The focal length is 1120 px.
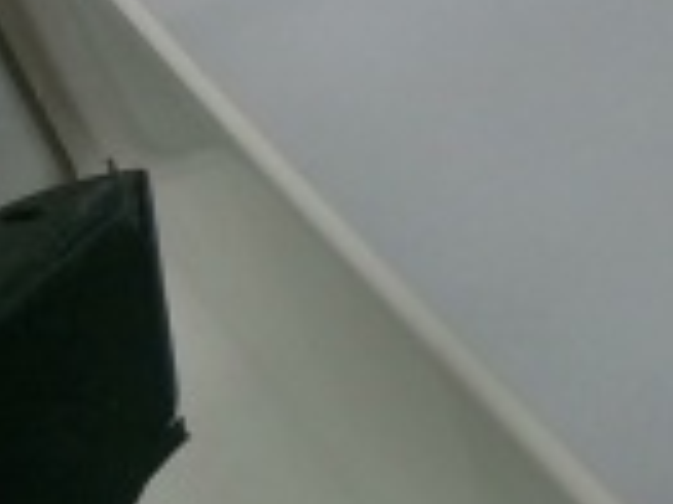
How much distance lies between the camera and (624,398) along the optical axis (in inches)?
8.67

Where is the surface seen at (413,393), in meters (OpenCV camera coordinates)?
(0.010, 0.017, 0.142)

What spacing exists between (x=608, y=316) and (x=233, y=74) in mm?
125

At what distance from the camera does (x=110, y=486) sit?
91mm

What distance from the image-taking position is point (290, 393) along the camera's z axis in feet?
0.715

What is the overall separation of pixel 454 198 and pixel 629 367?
61 millimetres

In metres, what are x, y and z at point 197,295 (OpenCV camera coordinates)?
(-0.027, 0.009, 0.247)

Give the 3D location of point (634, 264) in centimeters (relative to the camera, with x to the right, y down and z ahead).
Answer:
(6.5, 0.3, 24.0)

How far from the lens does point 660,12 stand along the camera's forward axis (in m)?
0.293

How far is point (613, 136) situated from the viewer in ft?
0.873

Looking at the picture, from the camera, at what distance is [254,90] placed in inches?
11.73

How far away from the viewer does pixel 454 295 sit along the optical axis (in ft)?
0.801

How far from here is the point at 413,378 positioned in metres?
0.138

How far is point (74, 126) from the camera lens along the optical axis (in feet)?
0.890
